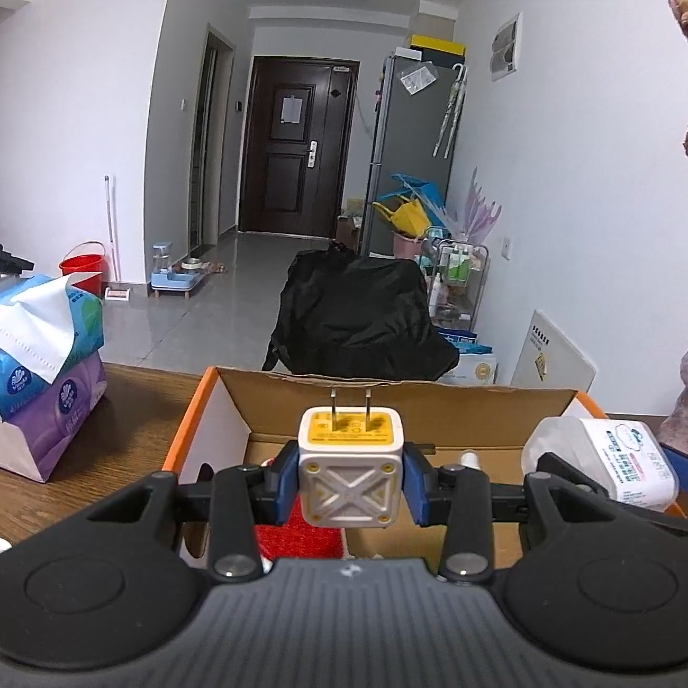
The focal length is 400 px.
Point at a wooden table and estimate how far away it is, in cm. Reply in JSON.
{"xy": [90, 450], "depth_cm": 26.7}
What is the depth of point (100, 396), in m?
0.317
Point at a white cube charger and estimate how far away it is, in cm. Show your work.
Position in the image: (350, 471)
Endpoints: (299, 463), (403, 465)
Size in the image = √((403 − 299)² + (465 − 463)²) = 104 px
Actual size ≈ 3.4 cm
Depth = focal length × actual size / size in the image = 400 × 3.4 / 104 = 13.1 cm
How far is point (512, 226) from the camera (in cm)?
147.7
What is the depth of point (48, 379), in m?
0.211
